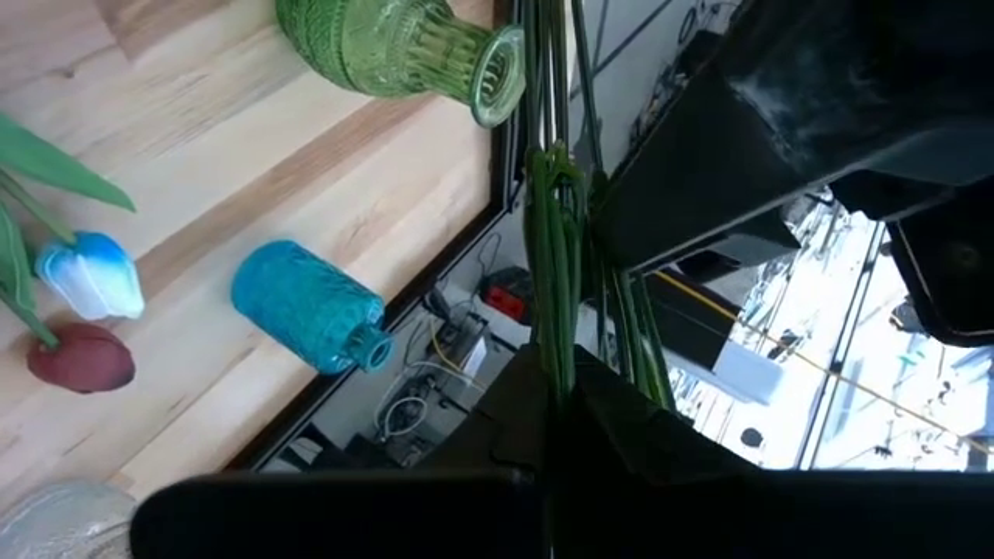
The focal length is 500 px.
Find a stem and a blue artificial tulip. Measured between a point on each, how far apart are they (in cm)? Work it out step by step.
Stem: pixel (28, 204), depth ≈ 20.5 cm
Blue artificial tulip: pixel (87, 270), depth ≈ 21.8 cm
Offset across the image ≈ 3.0 cm
Depth offset = 21.8 - 20.5 = 1.3 cm
Total distance = √(offset across the image² + depth offset²) = √(3.0² + 1.3²) = 3.3 cm
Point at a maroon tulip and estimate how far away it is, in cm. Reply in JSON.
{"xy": [87, 365], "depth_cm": 24.8}
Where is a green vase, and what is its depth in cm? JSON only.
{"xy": [392, 47], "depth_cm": 24.5}
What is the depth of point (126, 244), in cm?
26.2
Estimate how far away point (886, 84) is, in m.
0.086
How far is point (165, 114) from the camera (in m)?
0.247
